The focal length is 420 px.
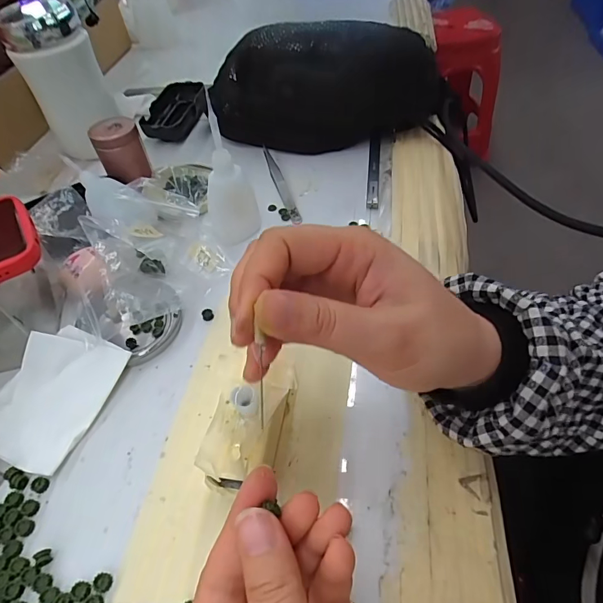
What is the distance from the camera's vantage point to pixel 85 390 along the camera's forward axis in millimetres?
281

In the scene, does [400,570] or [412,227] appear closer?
[400,570]

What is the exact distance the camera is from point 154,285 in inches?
13.33

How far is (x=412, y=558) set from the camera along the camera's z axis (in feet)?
0.71

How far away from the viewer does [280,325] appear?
156 millimetres

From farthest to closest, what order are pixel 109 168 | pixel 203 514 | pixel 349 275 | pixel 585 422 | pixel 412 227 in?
pixel 109 168 → pixel 412 227 → pixel 585 422 → pixel 203 514 → pixel 349 275

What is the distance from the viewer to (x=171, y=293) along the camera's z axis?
1.093 feet

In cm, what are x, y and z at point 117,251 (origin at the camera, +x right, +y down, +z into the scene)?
(-13.8, -3.8, 31.2)

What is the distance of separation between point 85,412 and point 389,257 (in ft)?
0.73

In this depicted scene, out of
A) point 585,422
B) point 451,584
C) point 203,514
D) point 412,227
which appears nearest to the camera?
point 451,584

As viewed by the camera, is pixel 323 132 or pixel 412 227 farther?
pixel 323 132

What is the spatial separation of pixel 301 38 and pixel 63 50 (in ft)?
0.78

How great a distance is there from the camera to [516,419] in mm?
205

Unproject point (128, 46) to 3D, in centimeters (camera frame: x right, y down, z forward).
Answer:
(-29.7, -43.7, 71.3)

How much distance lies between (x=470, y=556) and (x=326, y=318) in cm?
15.7

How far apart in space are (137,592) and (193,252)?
24.8 cm

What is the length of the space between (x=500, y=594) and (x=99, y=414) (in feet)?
0.83

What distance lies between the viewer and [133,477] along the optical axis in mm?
254

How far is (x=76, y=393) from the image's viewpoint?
28.0 centimetres

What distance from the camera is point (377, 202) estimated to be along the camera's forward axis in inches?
15.33

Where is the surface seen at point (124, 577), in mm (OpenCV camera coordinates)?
(-93, 146, 220)

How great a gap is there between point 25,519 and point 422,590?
22.2cm
